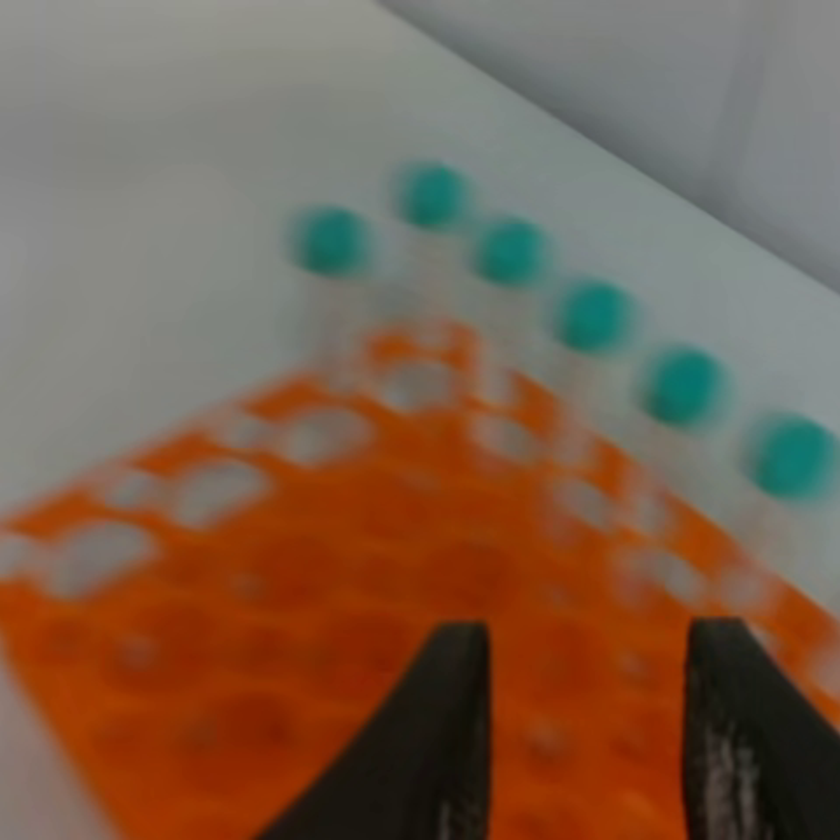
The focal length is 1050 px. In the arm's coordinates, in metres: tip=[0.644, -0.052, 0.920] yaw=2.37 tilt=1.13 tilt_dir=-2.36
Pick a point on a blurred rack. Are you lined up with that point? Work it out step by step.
Blurred rack: pixel (345, 597)
Going straight down, the gripper lands: below the picture
Error right in the picture ≈ -0.058 m
Error up in the picture ≈ 0.117 m
Picture right, in the arm's axes = (cos(yaw), sin(yaw)) = (cos(2.37), sin(2.37)) = (-0.717, 0.697)
Picture up, in the arm's axes = (-sin(yaw), cos(yaw)) = (-0.697, -0.717)
Move = error right · picture right + error up · picture up = -0.058 · (-0.717, 0.697) + 0.117 · (-0.697, -0.717) = (-0.040, -0.124) m
New position = tip + move = (0.644, -0.052) + (-0.040, -0.124) = (0.604, -0.176) m
Length of the move = √((-0.040)² + (-0.124)²) = 0.130 m
Lined up (within 0.02 m)? 0.130 ≥ 0.02, so no
